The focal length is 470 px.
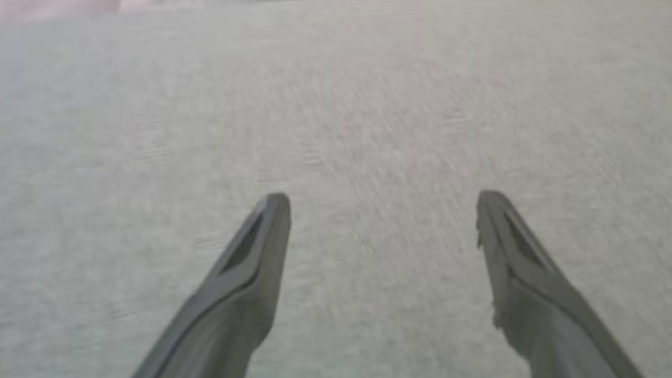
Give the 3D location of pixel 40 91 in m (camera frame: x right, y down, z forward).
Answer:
(-0.140, -0.047, 0.232)

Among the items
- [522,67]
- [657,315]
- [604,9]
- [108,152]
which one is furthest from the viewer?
[604,9]

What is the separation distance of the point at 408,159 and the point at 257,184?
58mm

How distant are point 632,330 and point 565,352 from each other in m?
0.08

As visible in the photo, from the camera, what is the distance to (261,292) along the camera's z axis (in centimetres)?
8.4

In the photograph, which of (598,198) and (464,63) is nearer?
(598,198)

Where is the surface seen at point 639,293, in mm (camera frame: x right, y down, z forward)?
(94, 33, 138)

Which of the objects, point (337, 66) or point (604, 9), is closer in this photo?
point (337, 66)

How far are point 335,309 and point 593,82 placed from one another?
7.12 inches

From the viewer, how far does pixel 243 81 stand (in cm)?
23.1

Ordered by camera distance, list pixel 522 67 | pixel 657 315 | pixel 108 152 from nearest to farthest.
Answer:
pixel 657 315 → pixel 108 152 → pixel 522 67

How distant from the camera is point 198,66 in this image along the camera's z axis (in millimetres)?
247

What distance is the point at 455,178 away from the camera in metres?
0.17

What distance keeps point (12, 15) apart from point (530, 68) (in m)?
1.44

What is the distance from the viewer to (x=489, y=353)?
0.13m

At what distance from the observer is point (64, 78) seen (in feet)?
0.79

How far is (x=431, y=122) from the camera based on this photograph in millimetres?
200

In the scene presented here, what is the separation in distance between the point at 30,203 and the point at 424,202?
5.43 inches

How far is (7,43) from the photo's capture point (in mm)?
282

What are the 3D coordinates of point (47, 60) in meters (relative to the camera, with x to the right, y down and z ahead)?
(-0.153, -0.069, 0.260)

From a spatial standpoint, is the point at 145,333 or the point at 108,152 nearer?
the point at 145,333

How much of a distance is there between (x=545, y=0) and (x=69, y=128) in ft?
1.04

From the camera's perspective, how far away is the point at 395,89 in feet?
0.73
